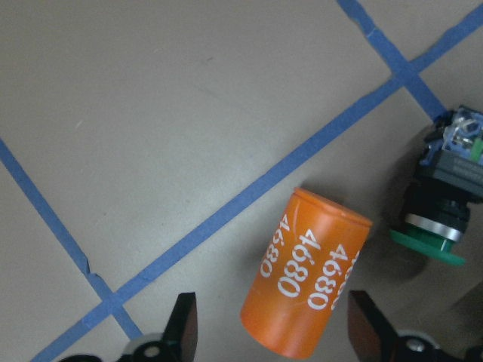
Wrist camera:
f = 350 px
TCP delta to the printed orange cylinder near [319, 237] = 2.5 centimeters right / 2.8 centimeters up / 1.7 centimeters forward
